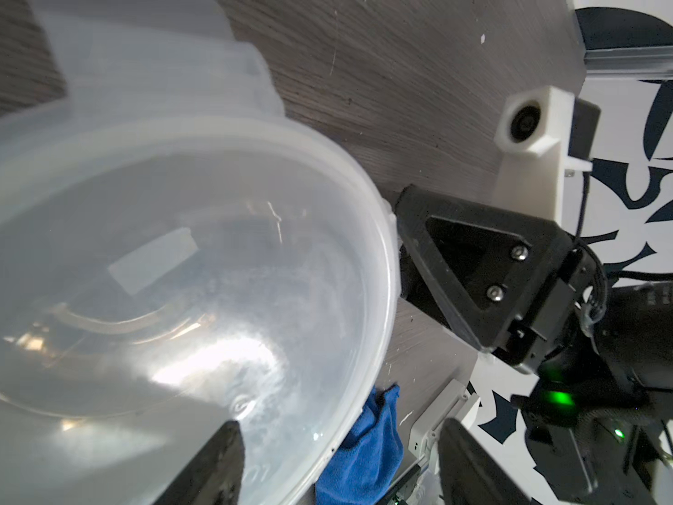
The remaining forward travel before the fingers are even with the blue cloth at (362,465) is 130mm.
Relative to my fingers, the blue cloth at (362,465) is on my right.
